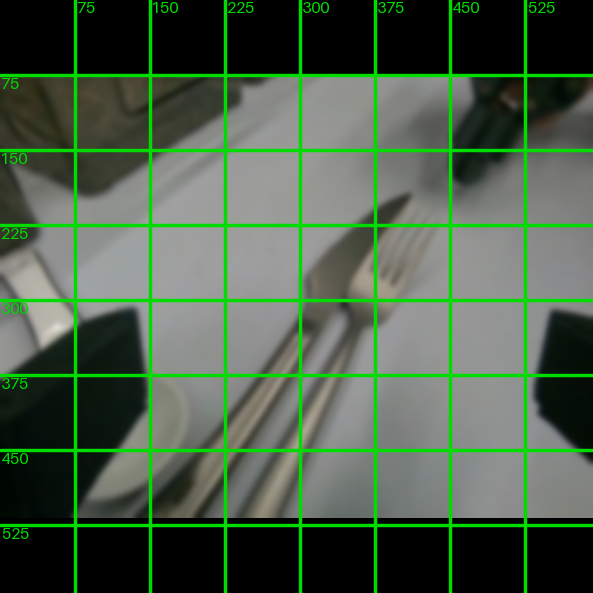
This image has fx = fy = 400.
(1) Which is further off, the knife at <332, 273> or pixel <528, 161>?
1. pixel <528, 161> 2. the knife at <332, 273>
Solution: 1.
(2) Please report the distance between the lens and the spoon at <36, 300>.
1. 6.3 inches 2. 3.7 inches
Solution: 1.
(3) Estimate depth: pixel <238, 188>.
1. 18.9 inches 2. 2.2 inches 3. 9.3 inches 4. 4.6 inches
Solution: 3.
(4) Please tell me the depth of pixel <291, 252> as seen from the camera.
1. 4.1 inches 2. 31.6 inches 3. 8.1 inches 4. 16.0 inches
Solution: 3.
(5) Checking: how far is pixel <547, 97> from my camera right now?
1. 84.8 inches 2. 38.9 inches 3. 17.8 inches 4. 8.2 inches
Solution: 4.
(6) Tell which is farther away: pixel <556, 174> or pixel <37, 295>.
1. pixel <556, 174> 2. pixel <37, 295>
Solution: 1.
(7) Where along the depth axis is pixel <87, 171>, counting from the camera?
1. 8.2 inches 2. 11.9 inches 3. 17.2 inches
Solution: 1.
